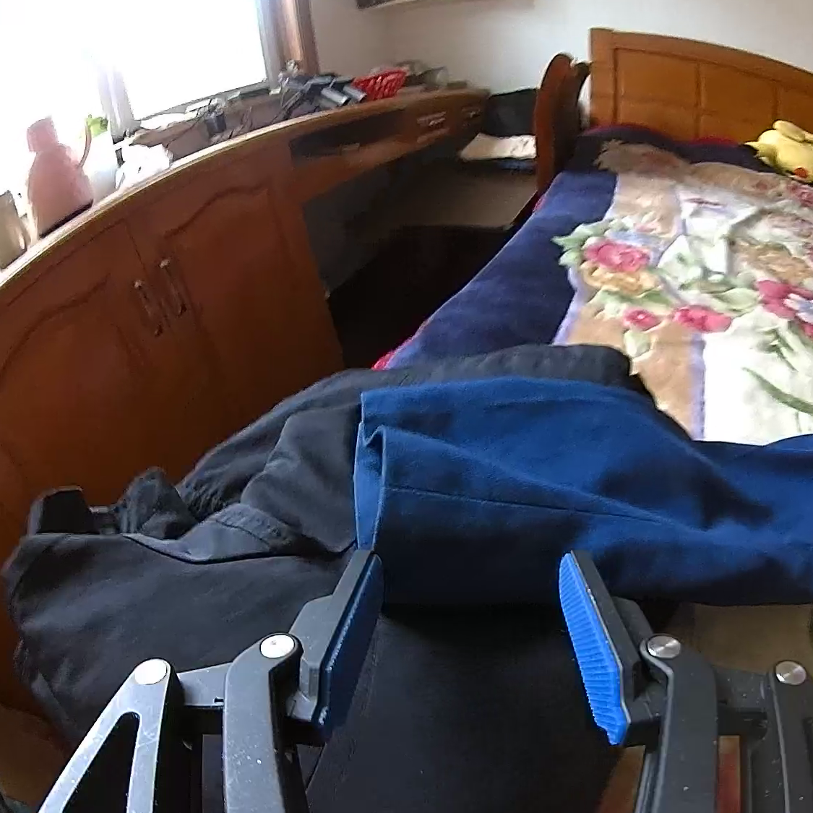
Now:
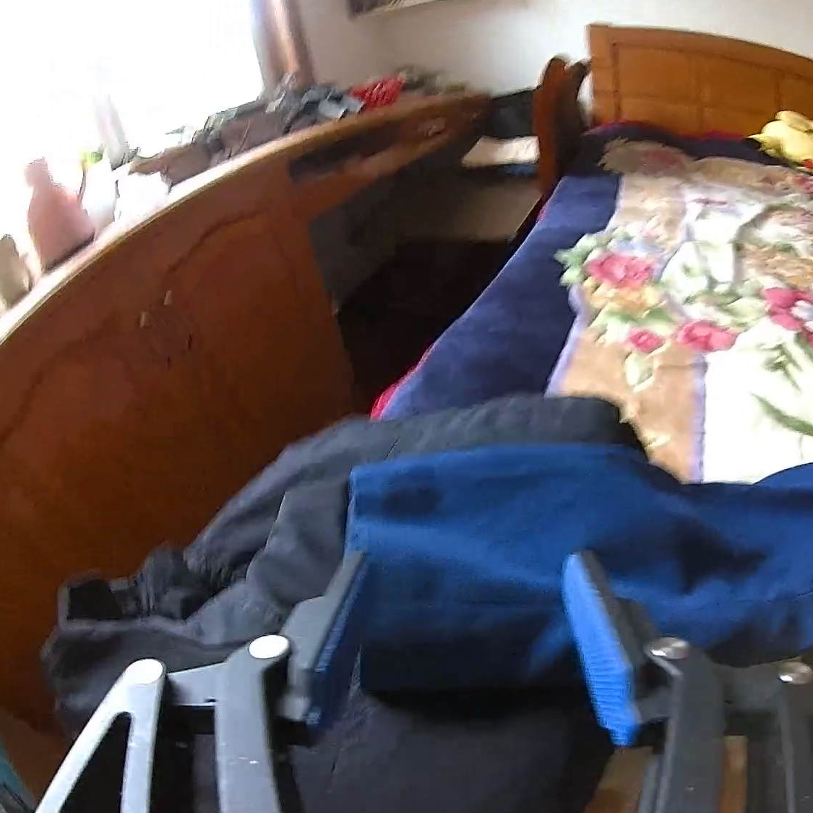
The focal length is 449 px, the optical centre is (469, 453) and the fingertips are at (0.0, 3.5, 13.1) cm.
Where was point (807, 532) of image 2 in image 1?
[812, 491]
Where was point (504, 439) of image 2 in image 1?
[517, 374]
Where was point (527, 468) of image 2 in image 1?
[544, 397]
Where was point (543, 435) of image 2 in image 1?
[556, 375]
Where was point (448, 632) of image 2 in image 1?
[477, 529]
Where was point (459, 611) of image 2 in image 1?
[489, 506]
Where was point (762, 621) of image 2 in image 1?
[782, 561]
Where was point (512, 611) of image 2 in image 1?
[543, 513]
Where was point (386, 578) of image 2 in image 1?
[407, 472]
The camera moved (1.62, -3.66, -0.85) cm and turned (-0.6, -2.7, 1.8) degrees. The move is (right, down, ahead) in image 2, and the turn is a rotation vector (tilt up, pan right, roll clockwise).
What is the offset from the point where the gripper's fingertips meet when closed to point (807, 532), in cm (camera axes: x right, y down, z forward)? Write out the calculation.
Same point in image 1: (812, 491)
Lens distortion: too large to triangulate
Depth ≈ 24.0 cm
Right of the camera ≈ 23.3 cm
Down from the camera ≈ 5.4 cm
From the fingertips = (right, down, depth) - fingertips = (23.3, 5.4, 24.0) - (0.0, 3.5, 13.1) = (23.3, 1.9, 10.9) cm
Between the fingers? no
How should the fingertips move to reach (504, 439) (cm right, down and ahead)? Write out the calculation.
Same point in image 1: (517, 374)
Lens distortion: small
With the camera's turn undone = (517, 374) rotated by (0.6, 2.7, -1.8) degrees = (536, 367)
Shift in y = 367 - 439 = -72 px
Pixels from centre = 367 - 453 = -86 px
Depth = (focal length * move down - pixels from centre * move ahead) / shift = (449 * (-3.66) - (-86) * (-0.85)) / (-72) = (-1643.34 - 73.1) / (-72) = -1716.44 / (-72) = 23.8 cm
Right of the camera = (x - centre x) * depth / focal length = (504 - 469) * 23.8 / 449 = 1.9 cm
Down from the camera = (y - centre y) * depth / focal length = (439 - 453) * 23.8 / 449 = -0.7 cm
From the fingertips = (right, down, depth) - fingertips = (1.9, -0.7, 23.8) - (0.0, 3.5, 13.1) = (1.9, -4.2, 10.7) cm
Between the fingers? no
